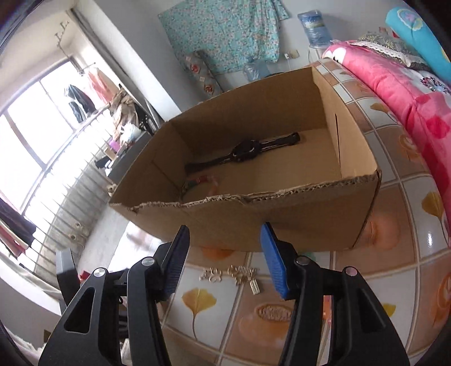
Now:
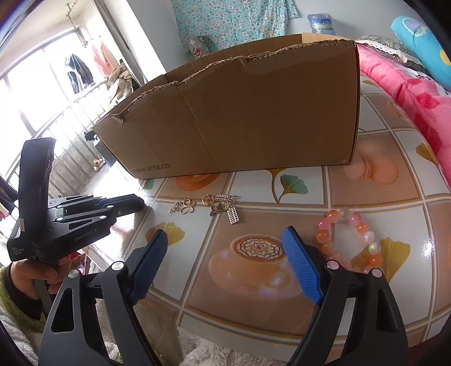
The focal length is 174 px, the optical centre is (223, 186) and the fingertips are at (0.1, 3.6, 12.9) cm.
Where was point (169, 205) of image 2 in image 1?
[198, 272]
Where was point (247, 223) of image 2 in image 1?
[267, 293]
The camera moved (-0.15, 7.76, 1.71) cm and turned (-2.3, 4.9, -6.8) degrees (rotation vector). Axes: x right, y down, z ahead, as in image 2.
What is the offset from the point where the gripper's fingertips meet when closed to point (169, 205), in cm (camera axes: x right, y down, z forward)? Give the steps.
In image 1: (198, 272)
Lens distortion: too large to triangulate
Estimated depth ~ 19.0 cm
Right of the camera ~ -6.1 cm
Down from the camera ~ 2.1 cm
Offset = (right, down, depth) - fingertips = (-6.1, 2.1, 19.0) - (0.1, 3.6, 12.9) = (-6.2, -1.5, 6.1) cm
Between the fingers? no
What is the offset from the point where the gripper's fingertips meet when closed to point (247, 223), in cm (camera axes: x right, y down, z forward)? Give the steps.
In image 1: (267, 293)
Lens distortion: too large to triangulate
Estimated depth ~ 14.0 cm
Right of the camera = (x - centre x) * depth / focal length = (247 - 223) * 14.0 / 174 = 1.9 cm
Down from the camera = (y - centre y) * depth / focal length = (223 - 186) * 14.0 / 174 = 3.0 cm
Offset = (right, down, depth) - fingertips = (1.9, 3.0, 14.0) - (0.1, 3.6, 12.9) = (1.8, -0.6, 1.1) cm
Between the fingers? maybe
